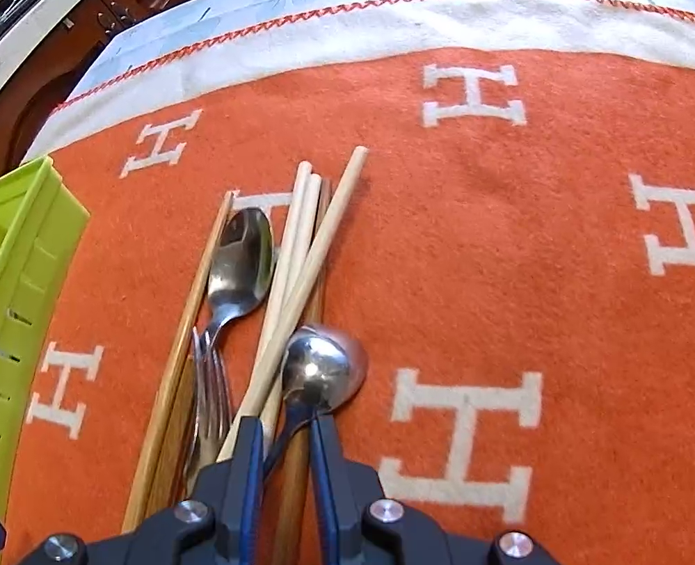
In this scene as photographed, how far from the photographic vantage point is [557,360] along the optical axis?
4.69 inches

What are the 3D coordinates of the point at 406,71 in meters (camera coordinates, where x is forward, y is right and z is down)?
(0.196, 0.033, -0.107)

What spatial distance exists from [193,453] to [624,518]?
14.1 centimetres

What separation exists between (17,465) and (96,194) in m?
0.166

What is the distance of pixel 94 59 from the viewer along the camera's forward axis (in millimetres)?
425

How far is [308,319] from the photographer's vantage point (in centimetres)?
14.5

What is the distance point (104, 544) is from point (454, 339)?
0.366ft

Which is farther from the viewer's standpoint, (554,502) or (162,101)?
(162,101)

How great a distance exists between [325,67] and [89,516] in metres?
0.250

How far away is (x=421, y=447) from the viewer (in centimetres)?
11.8

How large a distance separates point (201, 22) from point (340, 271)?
311 millimetres

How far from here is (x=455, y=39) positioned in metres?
0.201

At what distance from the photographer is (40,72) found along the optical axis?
34.8 centimetres

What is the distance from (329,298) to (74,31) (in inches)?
20.14

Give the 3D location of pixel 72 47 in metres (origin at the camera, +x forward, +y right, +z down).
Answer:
(0.384, -0.322, -0.303)

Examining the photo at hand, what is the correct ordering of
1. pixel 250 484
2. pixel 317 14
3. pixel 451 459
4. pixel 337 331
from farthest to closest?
1. pixel 317 14
2. pixel 337 331
3. pixel 451 459
4. pixel 250 484

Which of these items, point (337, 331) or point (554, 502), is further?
point (337, 331)

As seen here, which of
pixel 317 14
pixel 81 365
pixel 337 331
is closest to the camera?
pixel 337 331

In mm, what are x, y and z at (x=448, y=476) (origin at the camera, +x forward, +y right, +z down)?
(112, 31, 55)

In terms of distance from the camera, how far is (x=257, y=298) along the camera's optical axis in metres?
0.152

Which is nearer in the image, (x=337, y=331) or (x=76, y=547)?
(x=76, y=547)

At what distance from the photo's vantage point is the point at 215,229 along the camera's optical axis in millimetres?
178

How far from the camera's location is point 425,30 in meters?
0.211
